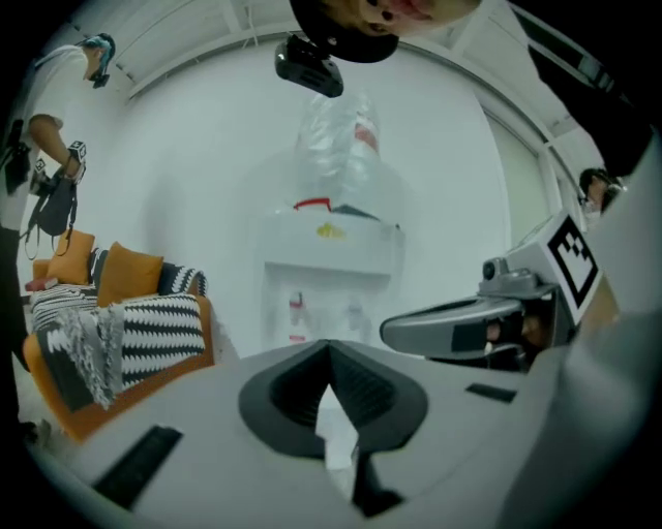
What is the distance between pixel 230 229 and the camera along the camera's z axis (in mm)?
568

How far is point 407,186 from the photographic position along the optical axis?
22.95 inches

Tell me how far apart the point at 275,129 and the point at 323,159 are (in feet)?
1.761

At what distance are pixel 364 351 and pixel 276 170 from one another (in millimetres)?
702

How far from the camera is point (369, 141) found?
13.45 inches

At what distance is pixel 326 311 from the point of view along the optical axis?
0.310 meters

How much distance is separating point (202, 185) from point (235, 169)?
0.186m

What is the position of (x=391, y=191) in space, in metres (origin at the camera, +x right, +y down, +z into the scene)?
(0.253, -0.298, 0.578)

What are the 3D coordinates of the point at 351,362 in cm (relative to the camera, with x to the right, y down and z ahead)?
(1.2, 5.5, 7.9)

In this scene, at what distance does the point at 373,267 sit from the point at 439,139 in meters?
0.900

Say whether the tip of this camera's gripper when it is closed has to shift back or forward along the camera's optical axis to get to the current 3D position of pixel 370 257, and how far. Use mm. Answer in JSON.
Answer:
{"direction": "forward", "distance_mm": 165}

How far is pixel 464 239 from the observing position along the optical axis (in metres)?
0.595

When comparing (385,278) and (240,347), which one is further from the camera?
(240,347)

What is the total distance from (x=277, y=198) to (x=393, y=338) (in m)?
0.615

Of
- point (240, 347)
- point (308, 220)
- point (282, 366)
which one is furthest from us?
point (240, 347)

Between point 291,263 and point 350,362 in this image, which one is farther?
point 291,263

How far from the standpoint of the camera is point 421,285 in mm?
584

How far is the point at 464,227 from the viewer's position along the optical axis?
1.958 ft

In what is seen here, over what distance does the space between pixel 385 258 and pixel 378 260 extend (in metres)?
0.016

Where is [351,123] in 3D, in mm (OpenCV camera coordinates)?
(54, -352, 308)

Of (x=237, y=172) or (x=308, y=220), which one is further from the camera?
(x=237, y=172)

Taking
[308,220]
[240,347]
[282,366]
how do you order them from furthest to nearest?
[240,347], [308,220], [282,366]

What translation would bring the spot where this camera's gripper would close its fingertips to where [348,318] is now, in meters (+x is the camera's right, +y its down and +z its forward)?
(0.031, 0.060, 0.202)

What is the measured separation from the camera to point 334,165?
1.051 feet

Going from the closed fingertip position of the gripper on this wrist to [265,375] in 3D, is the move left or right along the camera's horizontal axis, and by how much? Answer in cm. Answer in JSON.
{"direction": "left", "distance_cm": 3.8}

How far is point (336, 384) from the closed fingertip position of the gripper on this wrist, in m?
0.036

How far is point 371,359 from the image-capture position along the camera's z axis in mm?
75
